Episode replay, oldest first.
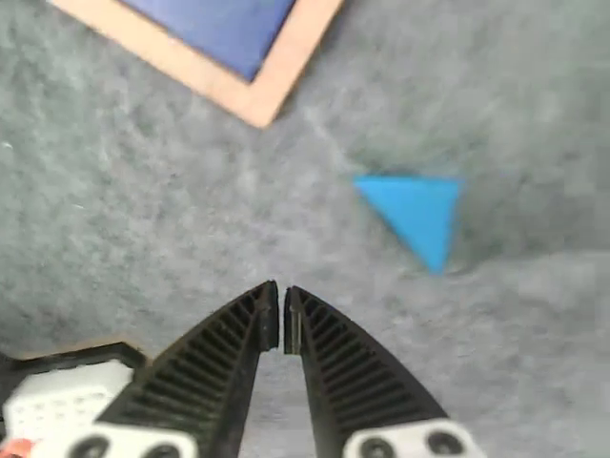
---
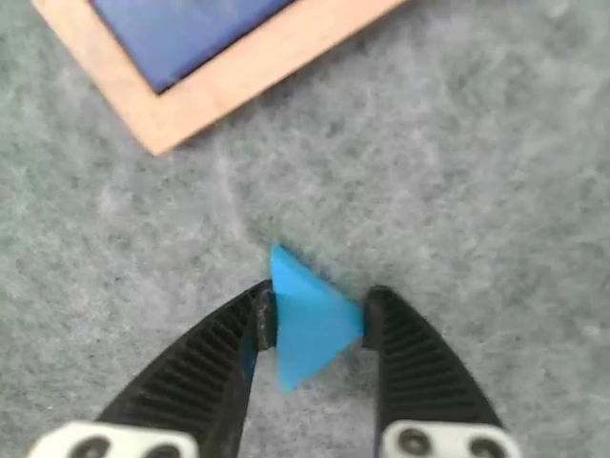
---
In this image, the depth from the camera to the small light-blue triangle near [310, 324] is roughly 12.4 centimeters.
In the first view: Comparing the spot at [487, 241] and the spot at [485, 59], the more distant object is the spot at [487, 241].
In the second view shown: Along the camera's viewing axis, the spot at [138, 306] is 13.0 centimeters out.
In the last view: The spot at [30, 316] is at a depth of 13.4 centimeters.
